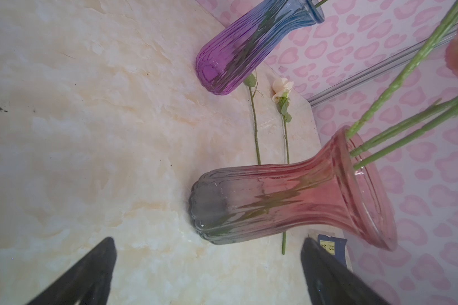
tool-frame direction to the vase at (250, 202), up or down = down
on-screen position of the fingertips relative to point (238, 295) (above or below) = above
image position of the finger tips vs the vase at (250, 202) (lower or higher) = lower
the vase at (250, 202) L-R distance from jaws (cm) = right by 5.2
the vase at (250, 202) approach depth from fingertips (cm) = 10.2
